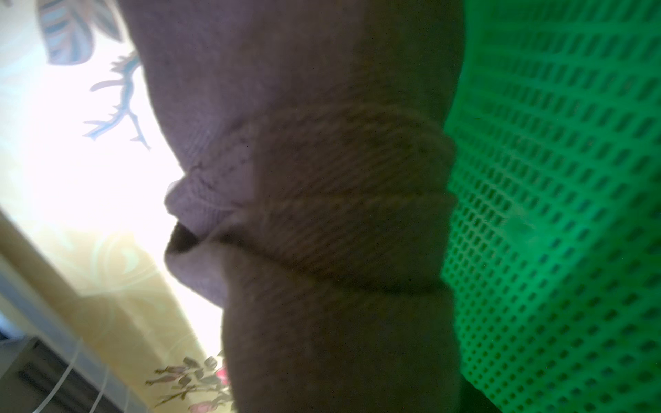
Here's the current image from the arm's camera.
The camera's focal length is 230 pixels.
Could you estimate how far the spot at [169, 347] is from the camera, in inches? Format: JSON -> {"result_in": 12.0}
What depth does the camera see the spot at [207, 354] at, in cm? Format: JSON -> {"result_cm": 33.2}
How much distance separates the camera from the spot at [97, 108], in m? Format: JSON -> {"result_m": 0.165}
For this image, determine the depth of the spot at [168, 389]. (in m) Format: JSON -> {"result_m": 0.347}
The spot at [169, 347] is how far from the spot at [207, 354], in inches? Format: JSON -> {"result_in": 2.0}
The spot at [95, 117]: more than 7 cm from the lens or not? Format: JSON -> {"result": true}
